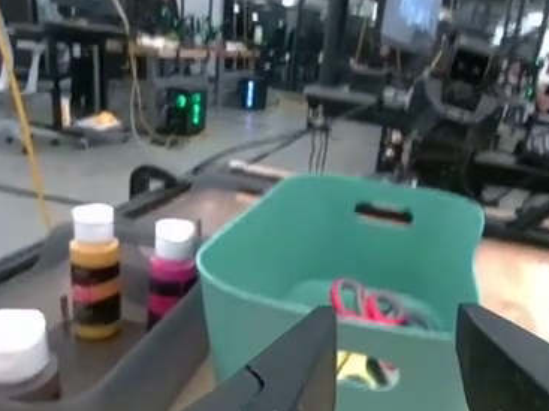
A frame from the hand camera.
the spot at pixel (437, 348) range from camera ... 21 cm
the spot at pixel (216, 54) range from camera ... 557 cm
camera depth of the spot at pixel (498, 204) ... 88 cm
